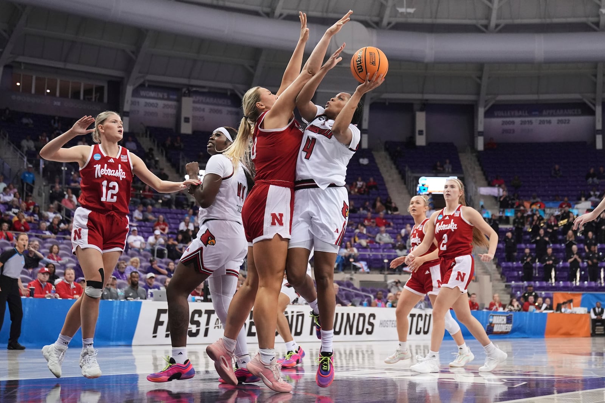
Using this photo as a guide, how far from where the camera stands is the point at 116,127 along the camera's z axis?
5906mm

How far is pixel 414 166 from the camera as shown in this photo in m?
32.8

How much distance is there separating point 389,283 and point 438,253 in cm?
1251

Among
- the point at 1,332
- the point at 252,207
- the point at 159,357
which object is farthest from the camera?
the point at 1,332

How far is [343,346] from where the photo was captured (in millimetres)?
12758

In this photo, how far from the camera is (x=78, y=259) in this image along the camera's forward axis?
5637 millimetres

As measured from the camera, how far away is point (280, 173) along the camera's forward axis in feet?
16.2

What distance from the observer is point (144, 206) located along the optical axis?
73.6 ft

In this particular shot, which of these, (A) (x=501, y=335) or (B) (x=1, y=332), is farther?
(A) (x=501, y=335)

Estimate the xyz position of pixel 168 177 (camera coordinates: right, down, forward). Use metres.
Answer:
(-5.62, -1.01, 27.20)

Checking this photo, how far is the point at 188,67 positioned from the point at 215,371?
26.5 metres

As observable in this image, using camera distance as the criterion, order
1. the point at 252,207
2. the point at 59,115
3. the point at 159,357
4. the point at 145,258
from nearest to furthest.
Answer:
the point at 252,207
the point at 159,357
the point at 145,258
the point at 59,115

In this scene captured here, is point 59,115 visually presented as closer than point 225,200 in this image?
No

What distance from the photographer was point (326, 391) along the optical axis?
15.6 feet

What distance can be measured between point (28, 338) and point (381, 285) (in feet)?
38.7

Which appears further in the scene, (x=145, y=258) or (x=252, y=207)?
(x=145, y=258)

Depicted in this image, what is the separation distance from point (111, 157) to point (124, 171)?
0.16 m

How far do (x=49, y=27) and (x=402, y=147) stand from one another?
18.2 m

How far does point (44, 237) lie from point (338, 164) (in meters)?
12.1

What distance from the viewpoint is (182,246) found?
18203mm

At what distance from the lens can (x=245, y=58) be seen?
3133 cm

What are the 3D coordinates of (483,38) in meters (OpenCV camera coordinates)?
(7.95, -7.15, 28.47)

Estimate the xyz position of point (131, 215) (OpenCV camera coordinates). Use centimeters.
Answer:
(-554, 45, 2097)
